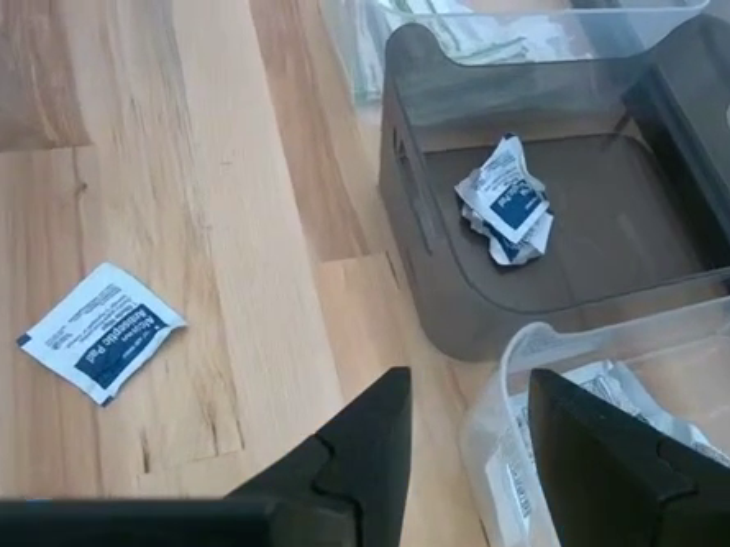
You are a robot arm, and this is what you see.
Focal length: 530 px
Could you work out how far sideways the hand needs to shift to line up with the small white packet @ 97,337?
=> left by 14.6 cm
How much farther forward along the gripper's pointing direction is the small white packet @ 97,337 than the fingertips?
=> 10.5 cm
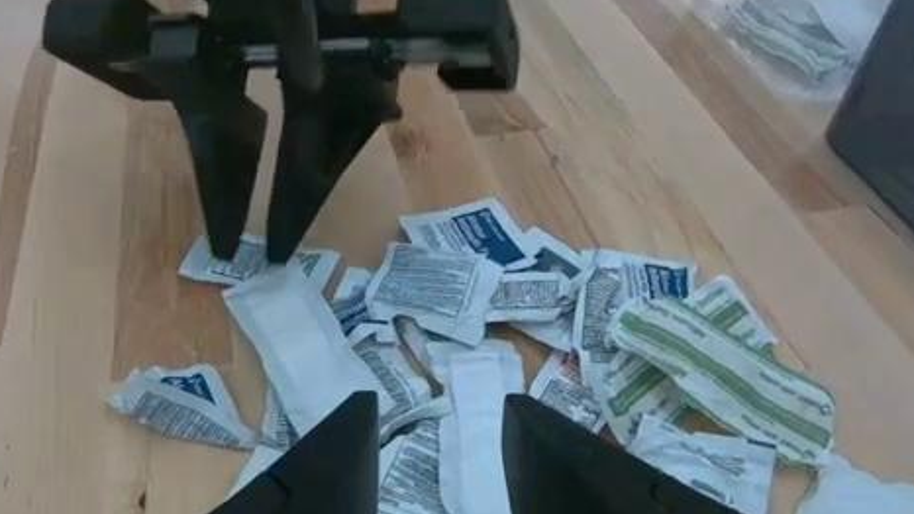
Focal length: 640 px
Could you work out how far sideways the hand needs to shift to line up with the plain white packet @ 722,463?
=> right by 10.4 cm
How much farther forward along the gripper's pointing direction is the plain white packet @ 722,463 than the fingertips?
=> 8.4 cm
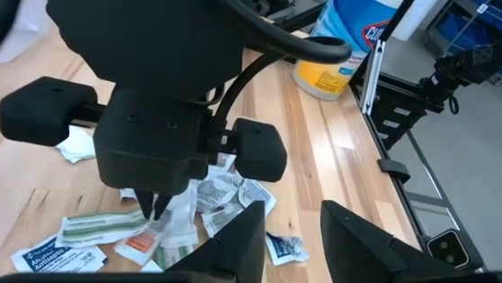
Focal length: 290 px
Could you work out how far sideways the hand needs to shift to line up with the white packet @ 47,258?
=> left by 18.3 cm
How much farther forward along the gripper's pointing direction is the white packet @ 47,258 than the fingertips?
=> 8.9 cm
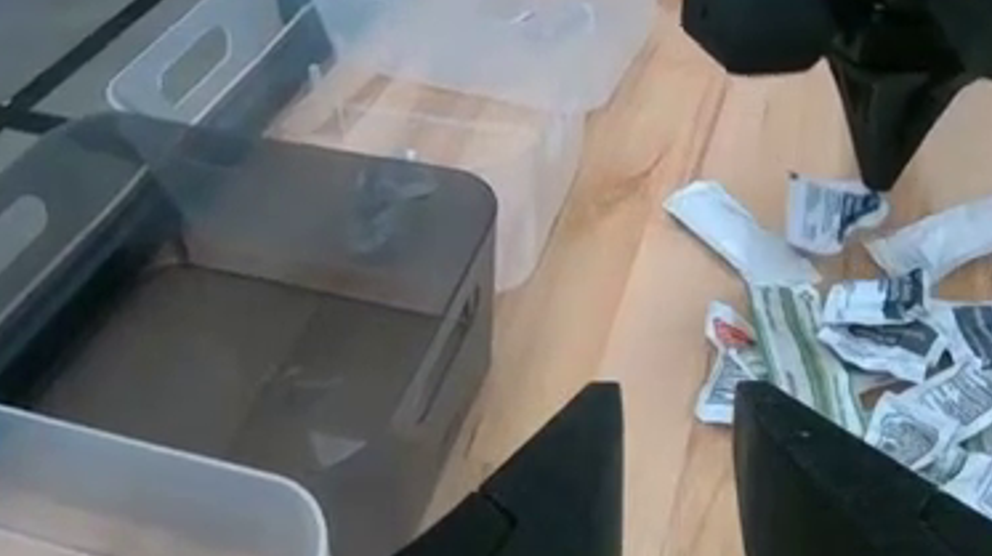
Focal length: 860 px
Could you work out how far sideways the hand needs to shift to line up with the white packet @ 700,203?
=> right by 3.8 cm
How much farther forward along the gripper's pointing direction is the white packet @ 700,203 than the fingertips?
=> 33.5 cm
